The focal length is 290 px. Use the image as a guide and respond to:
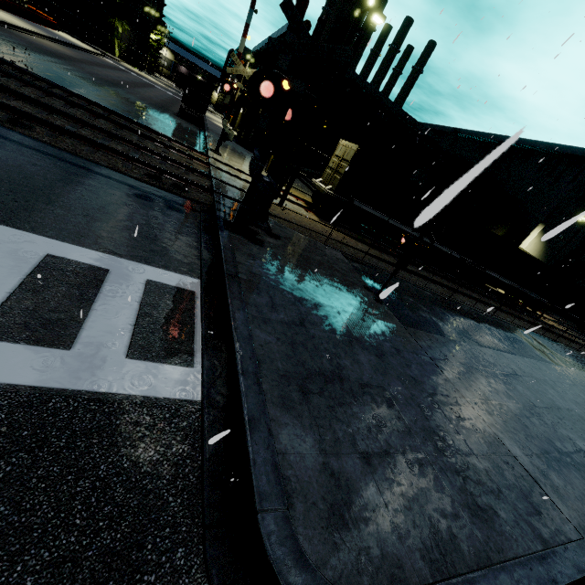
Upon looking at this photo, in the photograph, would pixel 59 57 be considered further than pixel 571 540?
Yes

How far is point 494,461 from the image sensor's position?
502 centimetres

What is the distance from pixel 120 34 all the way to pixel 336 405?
7992 cm

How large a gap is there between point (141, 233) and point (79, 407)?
429cm

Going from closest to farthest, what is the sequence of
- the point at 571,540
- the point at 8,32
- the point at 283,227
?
the point at 571,540 < the point at 283,227 < the point at 8,32

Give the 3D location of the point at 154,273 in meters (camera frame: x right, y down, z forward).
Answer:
(-2.51, -0.34, 5.30)

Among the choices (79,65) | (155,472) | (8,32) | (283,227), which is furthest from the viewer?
(79,65)

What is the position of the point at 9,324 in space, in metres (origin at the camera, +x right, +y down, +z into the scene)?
(-3.15, 0.35, 3.26)

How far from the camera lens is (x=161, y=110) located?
82.3ft

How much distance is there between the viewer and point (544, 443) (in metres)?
6.43

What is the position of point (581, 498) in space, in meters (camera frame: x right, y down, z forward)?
(5.26, 3.75, 5.32)

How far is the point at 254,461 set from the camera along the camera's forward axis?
2977 mm

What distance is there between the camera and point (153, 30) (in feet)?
227

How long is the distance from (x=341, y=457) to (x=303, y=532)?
1.04 metres

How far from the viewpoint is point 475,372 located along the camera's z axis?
805cm

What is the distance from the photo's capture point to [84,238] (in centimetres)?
520

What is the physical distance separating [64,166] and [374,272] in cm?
1088

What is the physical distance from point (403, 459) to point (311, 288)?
14.3ft

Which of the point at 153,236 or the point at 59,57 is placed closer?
the point at 153,236

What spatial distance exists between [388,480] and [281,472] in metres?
1.47

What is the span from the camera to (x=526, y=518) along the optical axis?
420 cm

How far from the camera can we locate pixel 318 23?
20.6 ft

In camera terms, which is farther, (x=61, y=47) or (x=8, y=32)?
(x=61, y=47)
